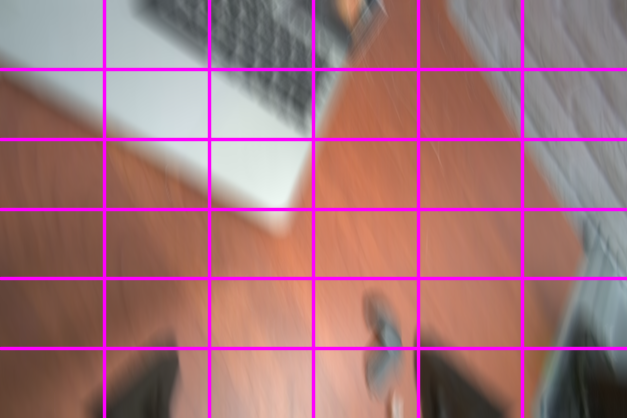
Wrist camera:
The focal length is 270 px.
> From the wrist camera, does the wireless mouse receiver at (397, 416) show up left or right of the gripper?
Right
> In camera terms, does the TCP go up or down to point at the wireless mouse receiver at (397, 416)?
Down
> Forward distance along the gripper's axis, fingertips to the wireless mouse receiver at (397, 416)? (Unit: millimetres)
59 millimeters
